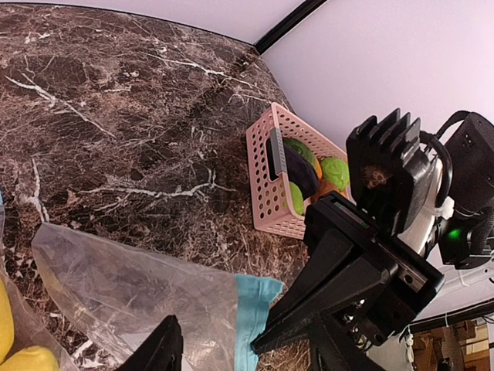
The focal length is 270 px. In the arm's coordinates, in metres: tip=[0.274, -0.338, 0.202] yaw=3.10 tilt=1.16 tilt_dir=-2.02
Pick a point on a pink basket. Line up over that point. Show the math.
Pink basket: at (275, 216)
Where the gripper would land: (113, 325)
Offset right in the picture ≈ 0.178 m
Offset up in the picture ≈ 0.160 m
Picture right, in the arm's axes = (cos(yaw), sin(yaw)) = (cos(3.10), sin(3.10)) = (-0.999, 0.042)
Picture up, in the arm's axes = (-sin(yaw), cos(yaw)) = (-0.042, -0.999)
Move = offset right × picture right + offset up × picture up = 0.178 × (-0.999, 0.042) + 0.160 × (-0.042, -0.999) = (-0.185, -0.152) m
Target = tip + move = (0.274, -0.338) + (-0.185, -0.152) = (0.089, -0.490) m
Distance to move = √((-0.185)² + (-0.152)²) = 0.239 m
Already lined up (within 0.02 m)? 0.239 ≥ 0.02, so no
